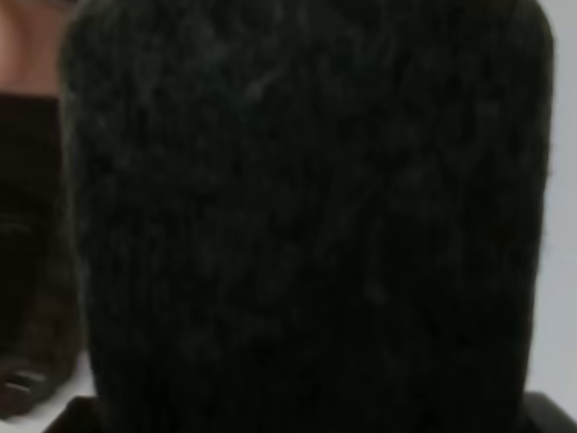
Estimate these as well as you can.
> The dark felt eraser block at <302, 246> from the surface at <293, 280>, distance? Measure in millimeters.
Around 4 mm.
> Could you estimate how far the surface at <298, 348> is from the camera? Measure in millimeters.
101 mm or so.
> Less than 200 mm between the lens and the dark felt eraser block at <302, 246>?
yes
